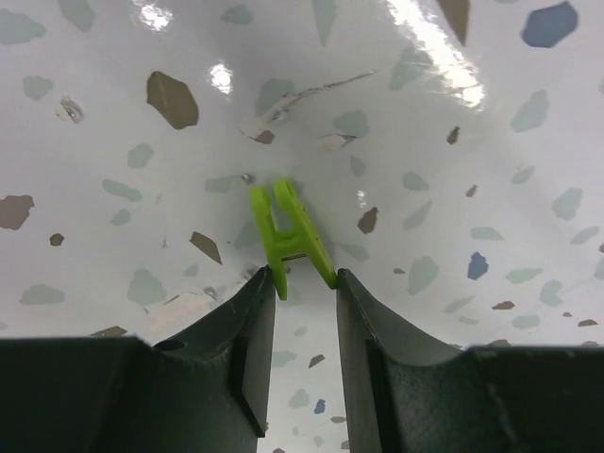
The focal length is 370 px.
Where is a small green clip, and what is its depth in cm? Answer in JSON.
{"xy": [300, 241], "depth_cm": 14.0}
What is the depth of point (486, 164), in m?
0.135
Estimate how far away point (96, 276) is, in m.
0.160
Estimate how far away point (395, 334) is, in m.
0.081
